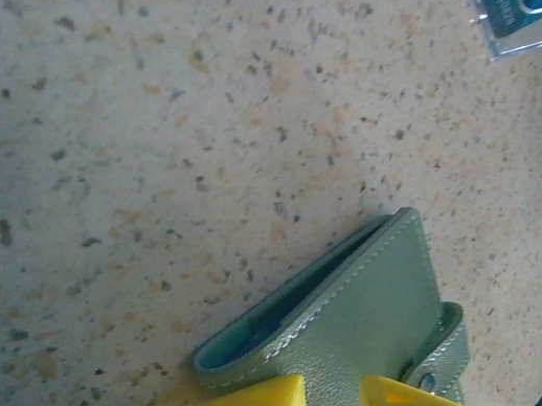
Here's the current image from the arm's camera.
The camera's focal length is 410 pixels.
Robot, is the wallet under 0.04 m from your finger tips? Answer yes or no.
yes

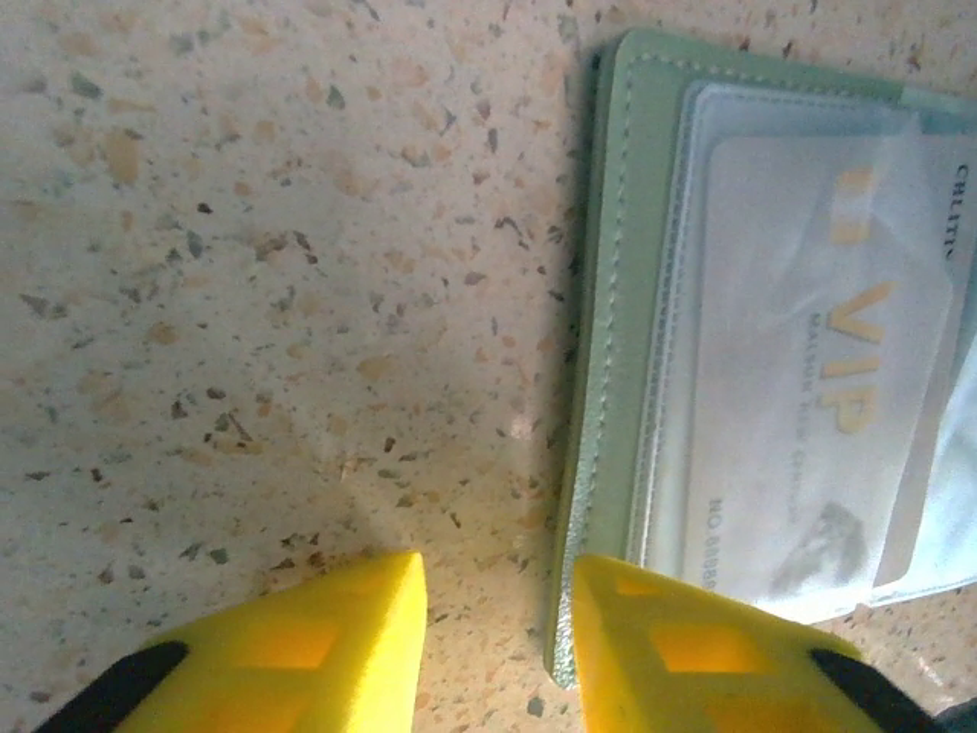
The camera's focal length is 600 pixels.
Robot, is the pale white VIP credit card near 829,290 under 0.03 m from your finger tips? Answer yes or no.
no

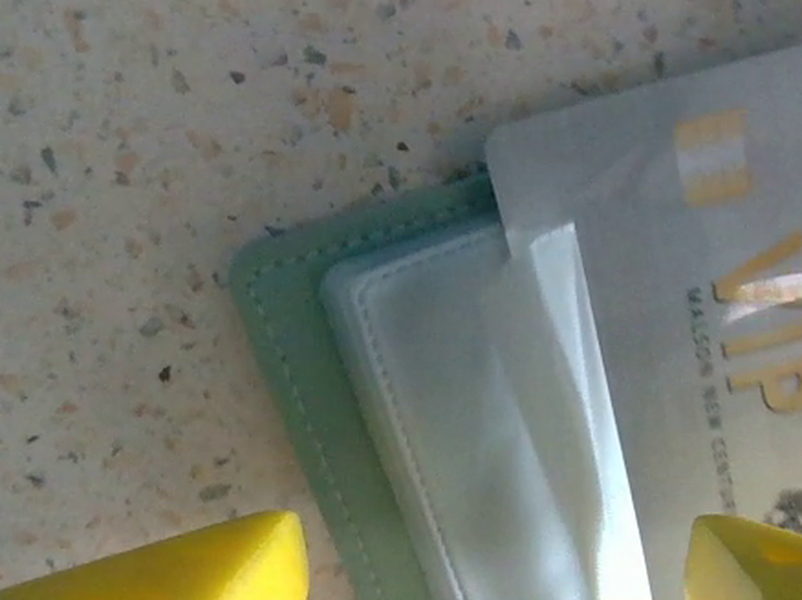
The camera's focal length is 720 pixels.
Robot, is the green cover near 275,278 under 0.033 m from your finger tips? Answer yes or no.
no

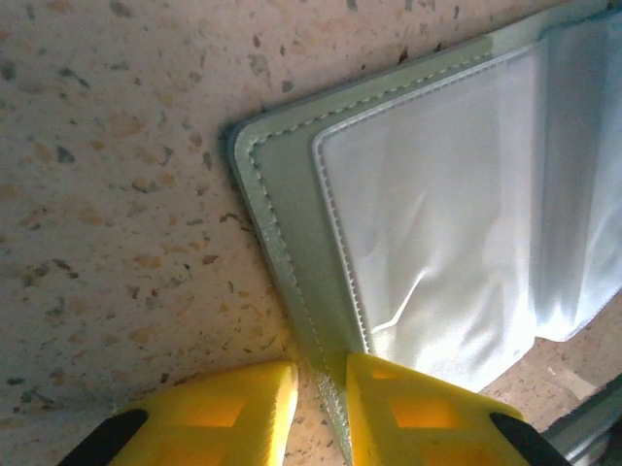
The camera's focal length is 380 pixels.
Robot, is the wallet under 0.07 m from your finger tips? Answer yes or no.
yes

